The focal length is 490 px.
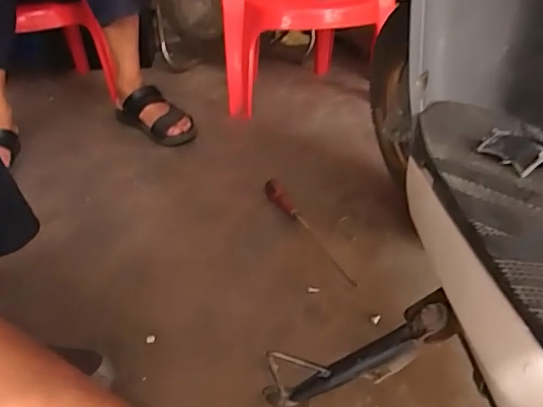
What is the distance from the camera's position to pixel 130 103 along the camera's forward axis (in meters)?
1.25

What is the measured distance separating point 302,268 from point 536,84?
1.509ft

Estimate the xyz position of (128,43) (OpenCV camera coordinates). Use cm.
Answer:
(-35.2, -39.4, 121.4)

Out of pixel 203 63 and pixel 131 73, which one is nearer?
pixel 131 73

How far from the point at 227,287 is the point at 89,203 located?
37.0cm

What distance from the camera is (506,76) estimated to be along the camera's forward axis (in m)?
0.46

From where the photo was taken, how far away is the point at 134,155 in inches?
45.59

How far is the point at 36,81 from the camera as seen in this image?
150.6cm

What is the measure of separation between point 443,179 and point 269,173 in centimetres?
70.2

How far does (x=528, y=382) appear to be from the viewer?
25.3cm

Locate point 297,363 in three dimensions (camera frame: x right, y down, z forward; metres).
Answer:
(0.025, 0.155, 0.477)

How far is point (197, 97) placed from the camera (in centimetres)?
149.5

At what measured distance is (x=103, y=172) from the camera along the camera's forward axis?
107.6 centimetres

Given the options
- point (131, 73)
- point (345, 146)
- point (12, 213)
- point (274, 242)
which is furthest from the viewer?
point (131, 73)

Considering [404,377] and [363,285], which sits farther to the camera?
[363,285]

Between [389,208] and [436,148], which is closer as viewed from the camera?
[436,148]

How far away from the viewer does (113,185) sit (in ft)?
3.35

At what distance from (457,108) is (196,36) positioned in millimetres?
1336

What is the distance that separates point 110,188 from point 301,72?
2.919 ft

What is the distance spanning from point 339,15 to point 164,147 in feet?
1.73

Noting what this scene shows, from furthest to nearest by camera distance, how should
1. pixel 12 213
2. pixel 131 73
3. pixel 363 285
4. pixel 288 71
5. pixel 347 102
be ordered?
pixel 288 71
pixel 347 102
pixel 131 73
pixel 363 285
pixel 12 213

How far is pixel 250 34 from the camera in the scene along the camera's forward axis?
4.107 ft

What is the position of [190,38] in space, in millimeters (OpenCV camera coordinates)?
(-278, -562, 1677)
